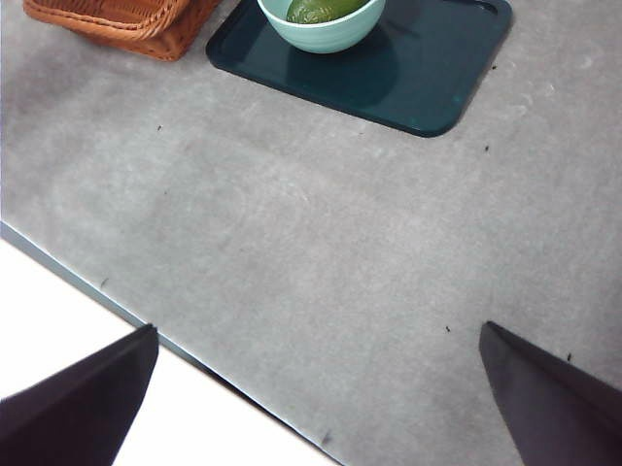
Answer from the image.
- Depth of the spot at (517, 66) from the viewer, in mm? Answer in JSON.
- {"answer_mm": 379}
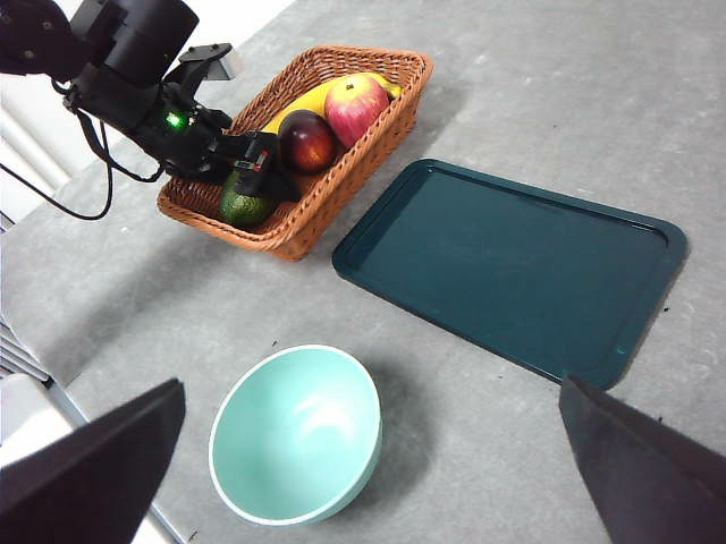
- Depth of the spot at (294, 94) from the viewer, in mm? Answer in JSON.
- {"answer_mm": 632}
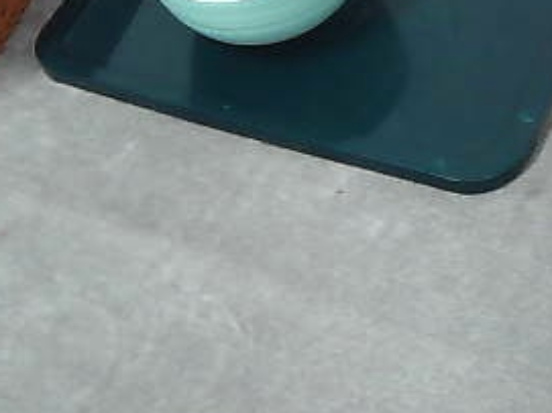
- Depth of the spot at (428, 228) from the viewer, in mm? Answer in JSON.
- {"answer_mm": 386}
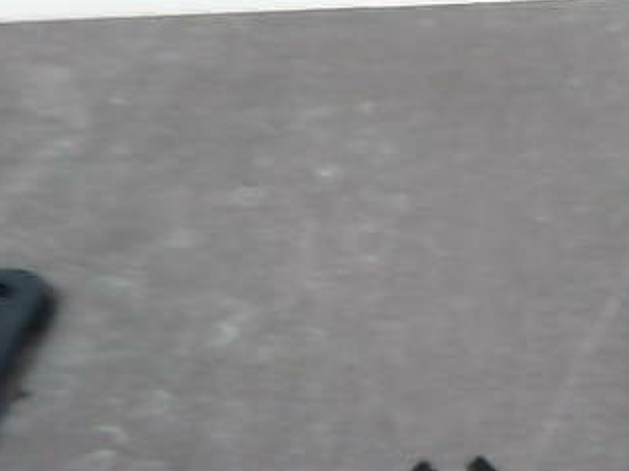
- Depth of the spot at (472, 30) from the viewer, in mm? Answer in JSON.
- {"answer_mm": 639}
